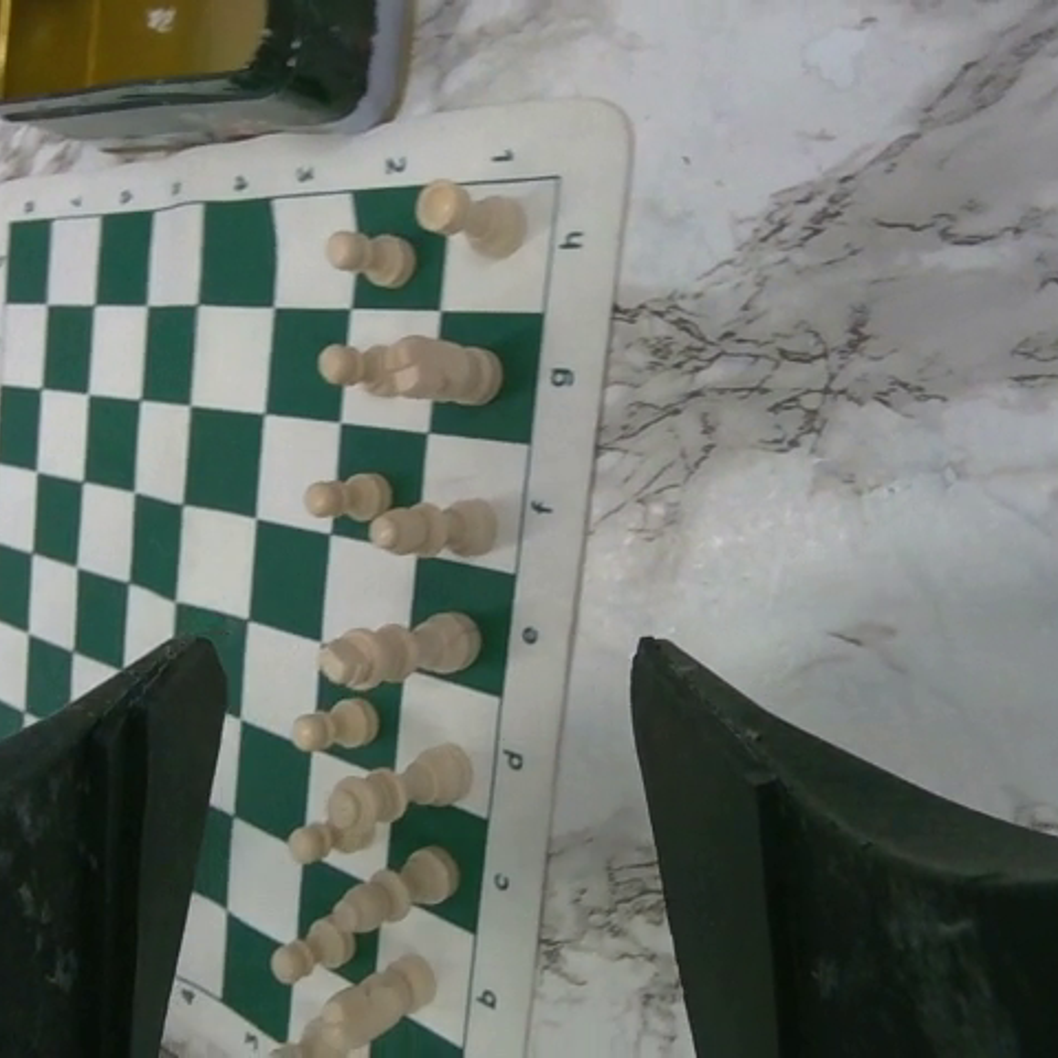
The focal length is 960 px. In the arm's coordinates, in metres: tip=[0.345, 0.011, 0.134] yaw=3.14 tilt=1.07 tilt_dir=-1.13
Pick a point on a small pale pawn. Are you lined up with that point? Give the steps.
Small pale pawn: at (364, 254)
Spot straight below the gripper: (720, 623)
Error right in the picture: about -0.096 m
Error up in the picture: about 0.107 m
Picture right, in the arm's axes = (cos(yaw), sin(yaw)) = (cos(3.14), sin(3.14)) = (-1.000, 0.002)
Picture up, in the arm's axes = (-sin(yaw), cos(yaw)) = (-0.002, -1.000)
Move = error right * picture right + error up * picture up = -0.096 * (-1.000, 0.002) + 0.107 * (-0.002, -1.000) = (0.096, -0.107) m
New position = tip + move = (0.345, 0.011) + (0.096, -0.107) = (0.441, -0.096) m
Length of the move = sqrt(0.096^2 + (-0.107)^2) = 0.144 m
Lined up (within 0.02 m)? 0.144 >= 0.02, so no
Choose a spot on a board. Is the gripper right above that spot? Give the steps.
Board: at (162, 303)
Spot straight below the gripper: (720, 623)
Error right in the picture: about -0.218 m
Error up in the picture: about 0.119 m
Picture right, in the arm's axes = (cos(yaw), sin(yaw)) = (cos(3.14), sin(3.14)) = (-1.000, 0.002)
Picture up, in the arm's axes = (-sin(yaw), cos(yaw)) = (-0.002, -1.000)
Move = error right * picture right + error up * picture up = -0.218 * (-1.000, 0.002) + 0.119 * (-0.002, -1.000) = (0.218, -0.119) m
New position = tip + move = (0.345, 0.011) + (0.218, -0.119) = (0.563, -0.108) m
Length of the move = sqrt(0.218^2 + (-0.119)^2) = 0.248 m
Lined up (within 0.02 m)? 0.248 >= 0.02, so no
